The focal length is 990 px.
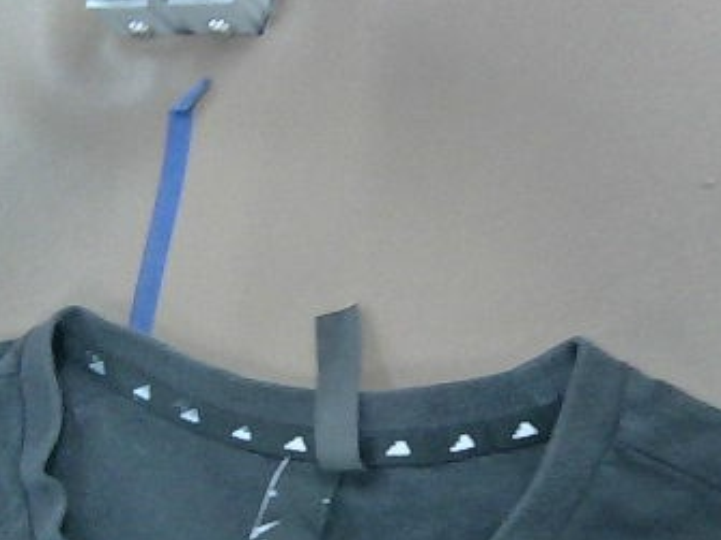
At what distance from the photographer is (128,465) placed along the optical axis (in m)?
0.33

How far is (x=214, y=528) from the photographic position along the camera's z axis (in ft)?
1.04

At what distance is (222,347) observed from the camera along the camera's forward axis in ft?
1.12

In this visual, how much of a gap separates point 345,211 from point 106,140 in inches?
4.04

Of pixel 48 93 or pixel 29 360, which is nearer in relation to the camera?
pixel 29 360

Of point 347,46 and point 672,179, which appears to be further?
point 347,46

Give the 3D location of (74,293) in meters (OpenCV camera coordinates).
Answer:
(-0.104, 0.009, 0.367)

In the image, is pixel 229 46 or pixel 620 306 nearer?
pixel 620 306

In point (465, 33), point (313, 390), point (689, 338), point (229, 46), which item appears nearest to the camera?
point (689, 338)

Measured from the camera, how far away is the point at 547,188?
1.045 ft

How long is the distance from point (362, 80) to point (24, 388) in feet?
0.52

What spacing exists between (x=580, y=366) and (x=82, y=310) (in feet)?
0.56

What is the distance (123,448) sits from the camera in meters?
0.34

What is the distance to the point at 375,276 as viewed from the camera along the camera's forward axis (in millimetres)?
330

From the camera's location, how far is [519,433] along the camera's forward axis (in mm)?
294

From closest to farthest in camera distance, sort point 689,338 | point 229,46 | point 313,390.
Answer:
point 689,338 → point 313,390 → point 229,46

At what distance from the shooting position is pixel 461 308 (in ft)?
1.04

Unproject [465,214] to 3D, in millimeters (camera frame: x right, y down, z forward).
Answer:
(34, -18, 325)

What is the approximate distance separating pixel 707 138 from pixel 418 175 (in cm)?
9.2

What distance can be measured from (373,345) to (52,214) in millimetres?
140

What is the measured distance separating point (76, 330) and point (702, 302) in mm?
208

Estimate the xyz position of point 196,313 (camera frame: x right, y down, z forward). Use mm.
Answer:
(-57, 15, 347)

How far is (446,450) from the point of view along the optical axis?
0.30 m
